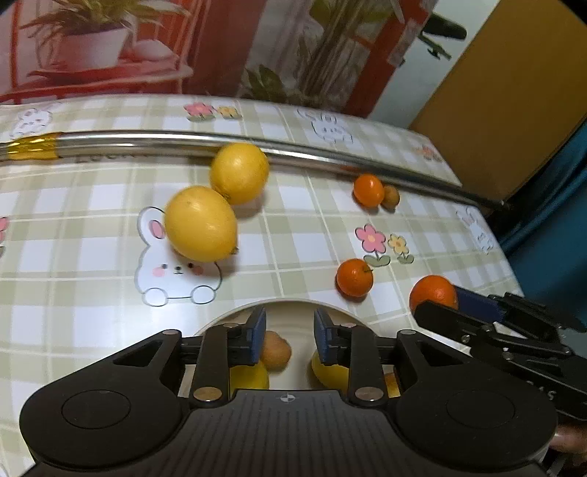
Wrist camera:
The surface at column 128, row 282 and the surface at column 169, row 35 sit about 19.2 in from each other.
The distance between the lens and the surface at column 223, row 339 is 3.7 in.
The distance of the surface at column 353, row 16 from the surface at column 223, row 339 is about 26.1 in.
